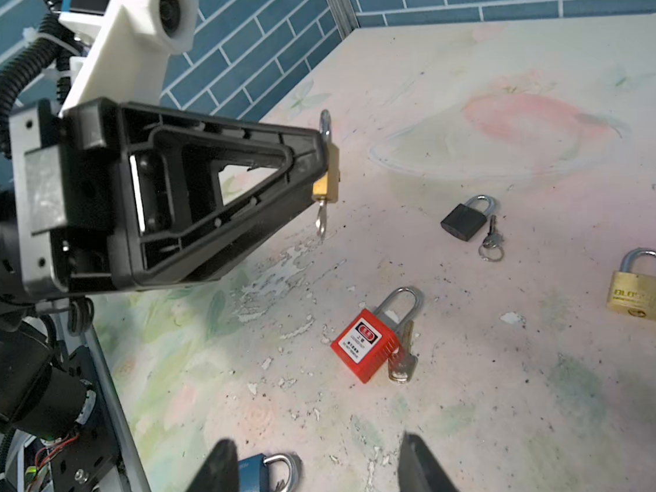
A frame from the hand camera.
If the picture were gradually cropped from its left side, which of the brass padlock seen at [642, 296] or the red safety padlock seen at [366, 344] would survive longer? The brass padlock.
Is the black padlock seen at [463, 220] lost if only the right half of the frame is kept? No.
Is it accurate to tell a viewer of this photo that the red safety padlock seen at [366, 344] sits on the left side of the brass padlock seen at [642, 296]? Yes.
